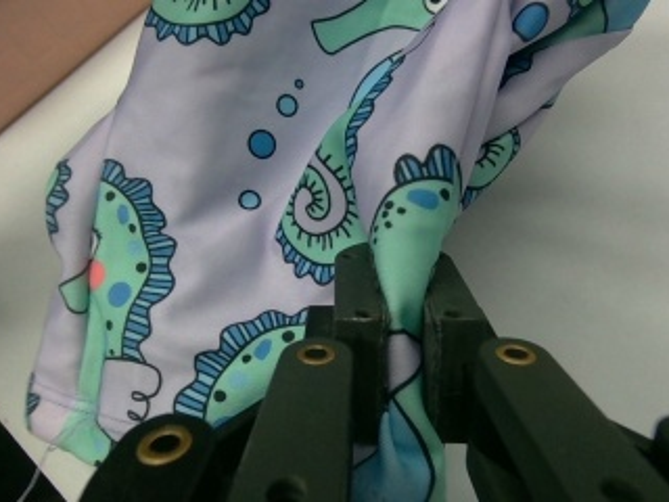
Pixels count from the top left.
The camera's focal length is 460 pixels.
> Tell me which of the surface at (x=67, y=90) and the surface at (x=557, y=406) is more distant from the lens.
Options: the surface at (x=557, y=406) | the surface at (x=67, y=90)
the surface at (x=67, y=90)
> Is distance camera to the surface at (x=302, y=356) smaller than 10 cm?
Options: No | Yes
Yes
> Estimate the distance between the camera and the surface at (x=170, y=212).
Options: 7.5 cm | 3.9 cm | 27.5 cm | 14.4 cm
14.4 cm
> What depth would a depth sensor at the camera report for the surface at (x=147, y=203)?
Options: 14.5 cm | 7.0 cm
14.5 cm
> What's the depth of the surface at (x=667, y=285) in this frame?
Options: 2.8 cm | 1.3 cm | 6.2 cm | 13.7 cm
13.7 cm
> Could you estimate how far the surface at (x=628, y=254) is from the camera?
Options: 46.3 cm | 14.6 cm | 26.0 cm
14.6 cm
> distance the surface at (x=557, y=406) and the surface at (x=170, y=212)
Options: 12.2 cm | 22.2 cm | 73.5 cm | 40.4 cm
12.2 cm
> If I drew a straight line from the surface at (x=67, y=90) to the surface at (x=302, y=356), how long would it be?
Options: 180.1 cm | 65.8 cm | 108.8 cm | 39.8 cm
39.8 cm
